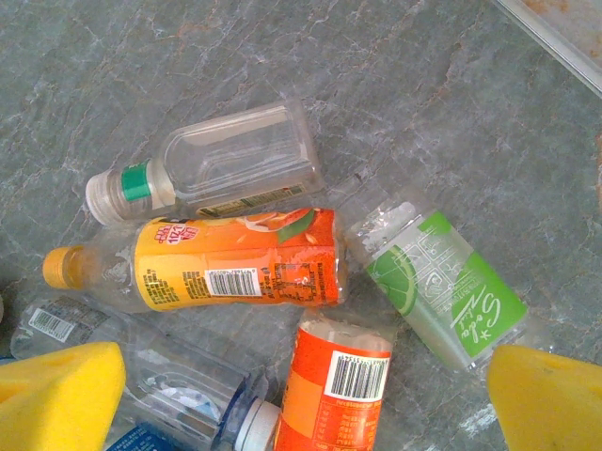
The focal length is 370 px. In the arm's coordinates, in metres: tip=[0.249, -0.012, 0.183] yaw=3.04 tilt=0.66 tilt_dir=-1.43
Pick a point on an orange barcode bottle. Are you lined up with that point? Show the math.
Orange barcode bottle: pixel (340, 395)
Where the gripper would land if lowered straight down: (343, 322)
Gap right in the picture: about -0.002 m
Gap up in the picture: about -0.036 m
Picture right, in the arm's axes = (cos(yaw), sin(yaw)) = (cos(3.04), sin(3.04)) = (-0.995, 0.101)
Picture up, in the arm's axes = (-sin(yaw), cos(yaw)) = (-0.101, -0.995)
Move = gap right * picture right + gap up * picture up = -0.002 * (-0.995, 0.101) + (-0.036) * (-0.101, -0.995) = (0.006, 0.036) m
New position = tip + move = (0.249, -0.012) + (0.006, 0.036) = (0.255, 0.024) m
Length of the move = sqrt(0.006^2 + 0.036^2) = 0.036 m
Lined up (within 0.02 m)? 0.036 >= 0.02, so no
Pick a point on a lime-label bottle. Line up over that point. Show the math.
Lime-label bottle: pixel (448, 290)
Where the gripper would land if lowered straight down: (343, 322)
Gap right in the picture: about 0.056 m
Gap up in the picture: about 0.018 m
Picture right, in the arm's axes = (cos(yaw), sin(yaw)) = (cos(3.04), sin(3.04)) = (-0.995, 0.101)
Picture up, in the arm's axes = (-sin(yaw), cos(yaw)) = (-0.101, -0.995)
Move = gap right * picture right + gap up * picture up = 0.056 * (-0.995, 0.101) + 0.018 * (-0.101, -0.995) = (-0.058, -0.012) m
New position = tip + move = (0.249, -0.012) + (-0.058, -0.012) = (0.191, -0.024) m
Length of the move = sqrt((-0.058)^2 + (-0.012)^2) = 0.059 m
Lined up before moving (within 0.02 m)? 0.059 >= 0.02, so no
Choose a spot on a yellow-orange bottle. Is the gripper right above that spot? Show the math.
Yellow-orange bottle: pixel (235, 272)
Where the gripper would land if lowered straight down: (343, 322)
Gap right in the picture: about -0.062 m
Gap up in the picture: about 0.028 m
Picture right, in the arm's axes = (cos(yaw), sin(yaw)) = (cos(3.04), sin(3.04)) = (-0.995, 0.101)
Picture up, in the arm's axes = (-sin(yaw), cos(yaw)) = (-0.101, -0.995)
Move = gap right * picture right + gap up * picture up = -0.062 * (-0.995, 0.101) + 0.028 * (-0.101, -0.995) = (0.059, -0.034) m
New position = tip + move = (0.249, -0.012) + (0.059, -0.034) = (0.308, -0.046) m
Length of the move = sqrt(0.059^2 + (-0.034)^2) = 0.068 m
Lined up (within 0.02 m)? 0.068 >= 0.02, so no
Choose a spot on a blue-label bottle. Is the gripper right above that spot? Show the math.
Blue-label bottle: pixel (179, 395)
Where the gripper would land if lowered straight down: (343, 322)
Gap right in the picture: about -0.102 m
Gap up in the picture: about -0.046 m
Picture right, in the arm's axes = (cos(yaw), sin(yaw)) = (cos(3.04), sin(3.04)) = (-0.995, 0.101)
Picture up, in the arm's axes = (-sin(yaw), cos(yaw)) = (-0.101, -0.995)
Move = gap right * picture right + gap up * picture up = -0.102 * (-0.995, 0.101) + (-0.046) * (-0.101, -0.995) = (0.106, 0.035) m
New position = tip + move = (0.249, -0.012) + (0.106, 0.035) = (0.355, 0.023) m
Length of the move = sqrt(0.106^2 + 0.035^2) = 0.112 m
Lined up (within 0.02 m)? 0.112 >= 0.02, so no
